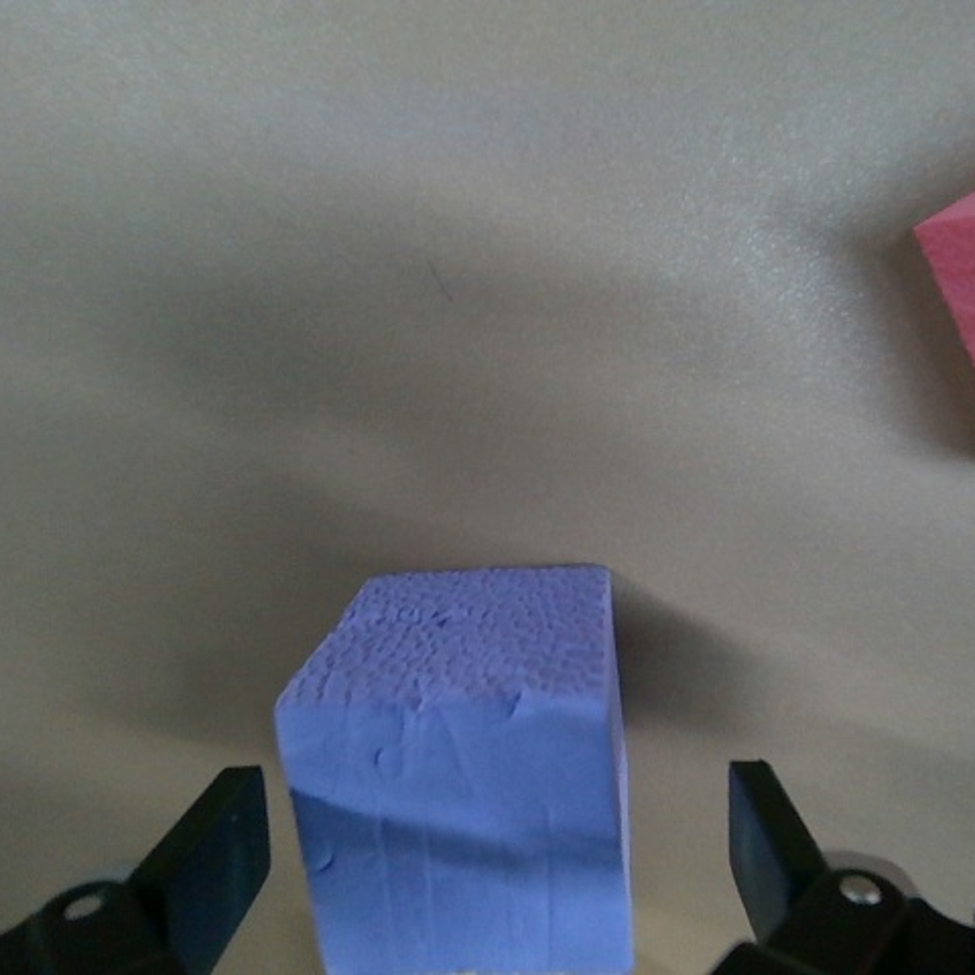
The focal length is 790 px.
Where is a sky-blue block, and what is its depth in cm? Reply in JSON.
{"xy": [449, 730], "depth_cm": 12.4}
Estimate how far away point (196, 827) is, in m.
0.124
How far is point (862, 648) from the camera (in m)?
0.182
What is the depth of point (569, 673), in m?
0.130
